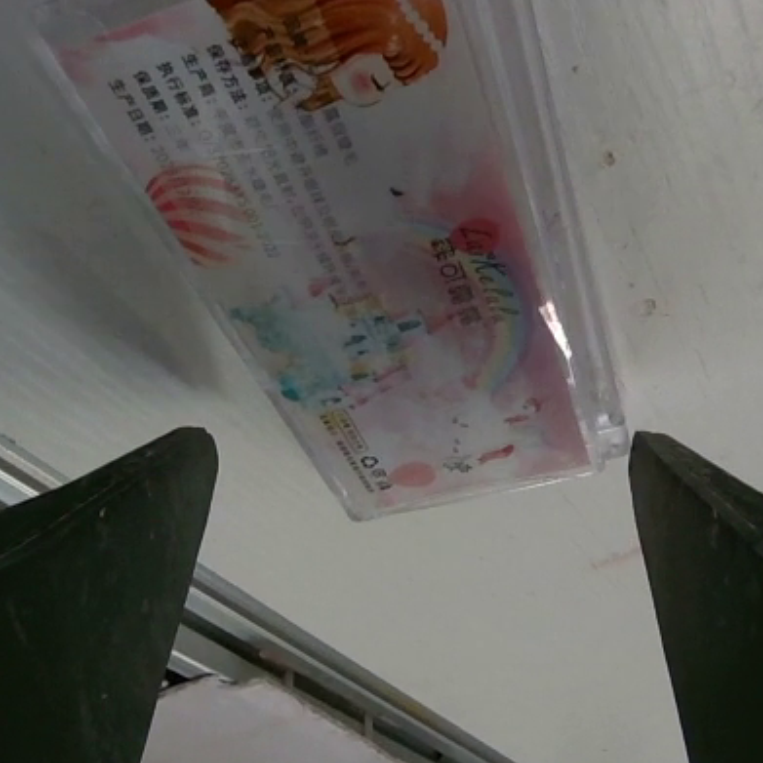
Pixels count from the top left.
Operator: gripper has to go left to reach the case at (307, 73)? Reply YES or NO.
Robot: YES
